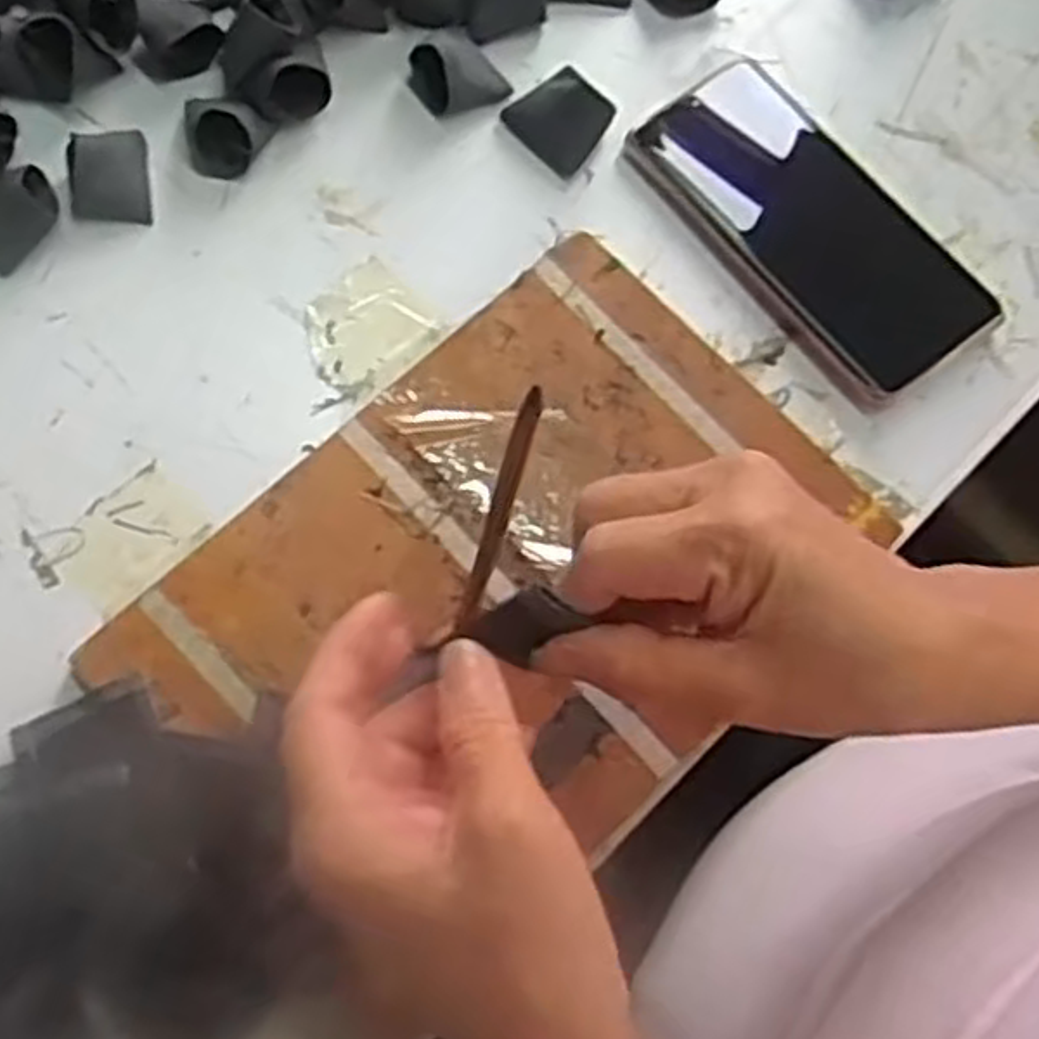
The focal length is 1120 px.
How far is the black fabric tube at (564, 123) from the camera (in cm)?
49.4
